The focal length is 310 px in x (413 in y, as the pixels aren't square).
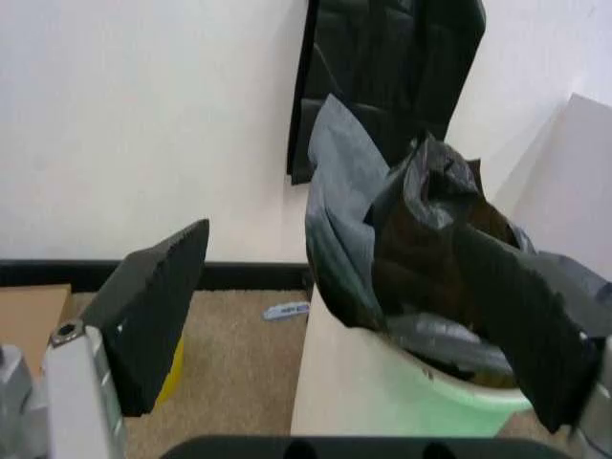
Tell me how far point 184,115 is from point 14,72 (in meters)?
0.201

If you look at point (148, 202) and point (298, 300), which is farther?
point (298, 300)

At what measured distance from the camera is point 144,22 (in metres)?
0.407

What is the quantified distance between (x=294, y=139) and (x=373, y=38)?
6.77 inches

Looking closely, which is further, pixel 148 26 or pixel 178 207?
pixel 178 207

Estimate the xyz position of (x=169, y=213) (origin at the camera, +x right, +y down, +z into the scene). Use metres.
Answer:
(-0.239, -0.023, 0.540)

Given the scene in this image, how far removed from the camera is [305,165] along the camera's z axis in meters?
0.538

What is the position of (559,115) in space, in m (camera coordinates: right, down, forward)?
(0.590, -0.202, 0.719)

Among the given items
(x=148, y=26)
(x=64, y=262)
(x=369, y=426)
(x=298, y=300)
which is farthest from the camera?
(x=298, y=300)

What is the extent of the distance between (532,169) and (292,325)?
661 mm

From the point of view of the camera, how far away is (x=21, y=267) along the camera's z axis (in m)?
0.489

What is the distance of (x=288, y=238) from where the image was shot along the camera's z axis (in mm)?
645

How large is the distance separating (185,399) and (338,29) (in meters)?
0.478

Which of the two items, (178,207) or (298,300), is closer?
(178,207)

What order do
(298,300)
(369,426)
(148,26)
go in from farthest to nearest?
(298,300)
(148,26)
(369,426)

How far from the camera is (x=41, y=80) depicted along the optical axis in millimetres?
397

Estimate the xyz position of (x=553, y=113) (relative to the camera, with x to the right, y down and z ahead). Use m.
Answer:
(0.563, -0.201, 0.704)

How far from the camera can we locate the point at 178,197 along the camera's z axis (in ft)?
1.745

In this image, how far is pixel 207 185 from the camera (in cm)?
53.8

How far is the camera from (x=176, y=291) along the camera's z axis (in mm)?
98

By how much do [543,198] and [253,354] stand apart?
29.25 inches

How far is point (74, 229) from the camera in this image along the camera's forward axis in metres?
0.493

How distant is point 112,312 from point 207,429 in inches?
17.08
